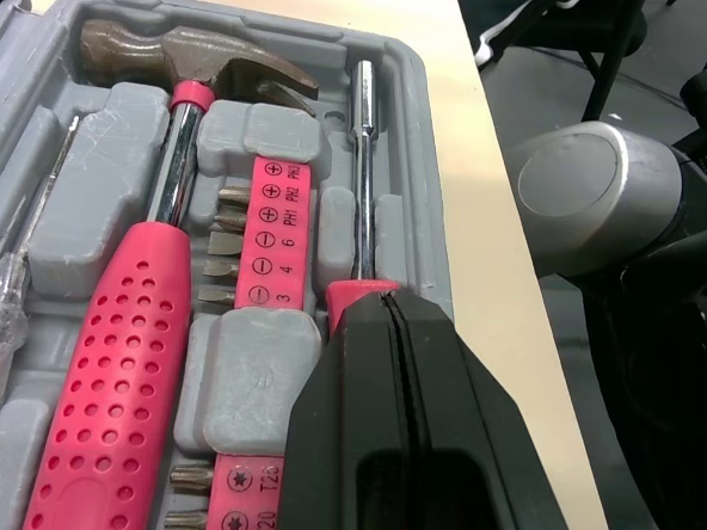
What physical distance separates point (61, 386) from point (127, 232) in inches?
1.44

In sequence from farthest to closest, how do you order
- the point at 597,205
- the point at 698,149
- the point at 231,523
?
the point at 698,149 > the point at 597,205 > the point at 231,523

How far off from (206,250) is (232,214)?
11mm

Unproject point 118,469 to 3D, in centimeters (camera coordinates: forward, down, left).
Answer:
(8.5, 3.8, 4.3)

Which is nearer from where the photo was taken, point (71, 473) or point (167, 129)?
point (71, 473)

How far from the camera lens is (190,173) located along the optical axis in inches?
4.89

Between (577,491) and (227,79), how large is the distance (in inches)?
5.83

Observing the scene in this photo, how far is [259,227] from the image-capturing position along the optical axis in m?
0.11

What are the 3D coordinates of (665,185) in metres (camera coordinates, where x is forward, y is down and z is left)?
(0.241, -0.041, -0.161)

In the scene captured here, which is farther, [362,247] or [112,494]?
[362,247]

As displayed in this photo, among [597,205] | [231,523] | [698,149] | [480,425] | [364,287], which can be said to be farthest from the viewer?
[698,149]

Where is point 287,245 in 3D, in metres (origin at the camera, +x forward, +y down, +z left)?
(0.113, -0.005, 0.016)

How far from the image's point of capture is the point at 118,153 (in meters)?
0.12

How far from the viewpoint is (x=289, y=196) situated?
0.395ft

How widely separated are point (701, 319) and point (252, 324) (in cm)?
17.9

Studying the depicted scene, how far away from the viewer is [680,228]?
242 millimetres

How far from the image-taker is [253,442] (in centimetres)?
8.8

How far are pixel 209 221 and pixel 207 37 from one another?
2.50 inches

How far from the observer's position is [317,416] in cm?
6.5

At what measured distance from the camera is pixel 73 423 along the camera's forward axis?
0.09m

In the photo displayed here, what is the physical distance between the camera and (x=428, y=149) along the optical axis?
0.449 feet
